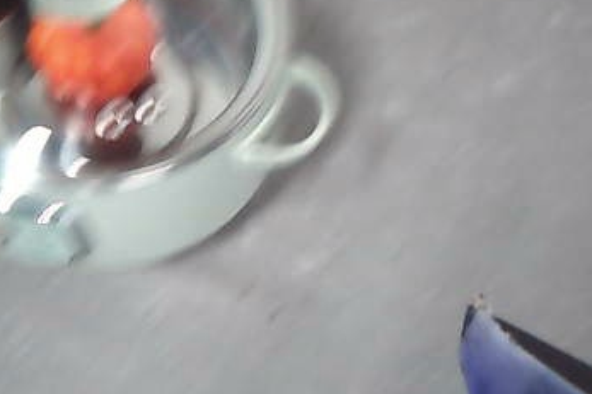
**Estimate how far from the lens the pumpkin @ <94, 55> is. In centimetres, please.**
45.9 centimeters

**How far must I translate sideways so my jaws align with the pumpkin @ <94, 55> (centimetres)?**
6.0 centimeters to the left

